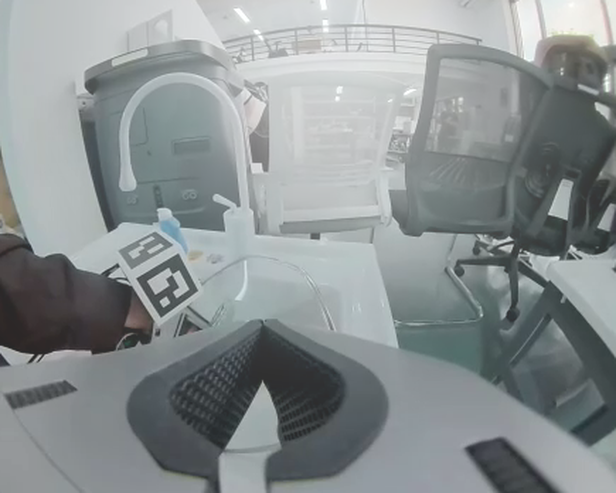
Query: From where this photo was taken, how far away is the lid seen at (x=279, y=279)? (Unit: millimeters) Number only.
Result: 394
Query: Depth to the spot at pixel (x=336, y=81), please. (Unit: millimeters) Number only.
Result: 513
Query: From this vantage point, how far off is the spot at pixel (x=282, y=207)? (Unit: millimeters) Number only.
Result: 743
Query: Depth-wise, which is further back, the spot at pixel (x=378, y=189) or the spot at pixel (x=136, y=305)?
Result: spot at pixel (x=378, y=189)
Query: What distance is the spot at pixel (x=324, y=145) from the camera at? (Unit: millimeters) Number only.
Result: 689
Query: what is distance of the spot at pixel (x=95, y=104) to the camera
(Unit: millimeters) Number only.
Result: 405
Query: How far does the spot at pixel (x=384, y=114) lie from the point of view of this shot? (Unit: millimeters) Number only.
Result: 647
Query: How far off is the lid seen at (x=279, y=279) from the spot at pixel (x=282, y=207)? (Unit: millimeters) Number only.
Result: 404
